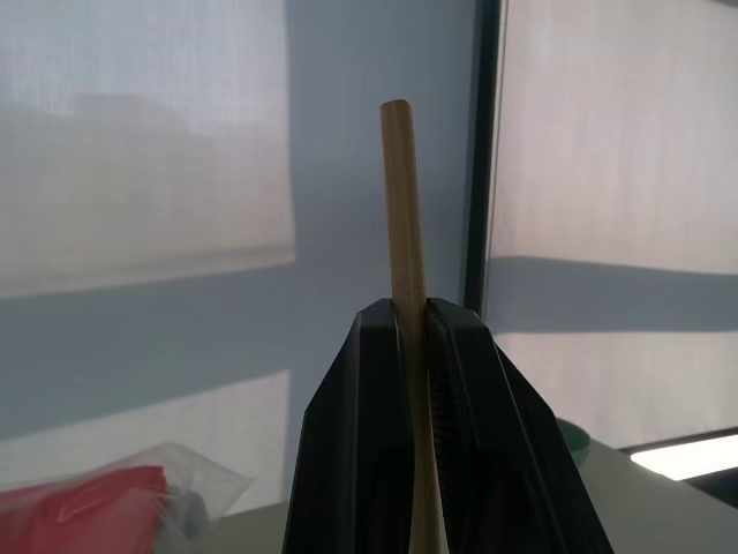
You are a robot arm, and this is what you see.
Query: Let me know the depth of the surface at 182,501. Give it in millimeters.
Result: 444 millimetres.
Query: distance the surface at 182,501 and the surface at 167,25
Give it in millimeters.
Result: 571 millimetres.
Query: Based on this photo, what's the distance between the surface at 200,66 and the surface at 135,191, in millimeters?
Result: 191 millimetres.
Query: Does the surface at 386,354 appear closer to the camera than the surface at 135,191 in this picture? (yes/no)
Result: Yes.
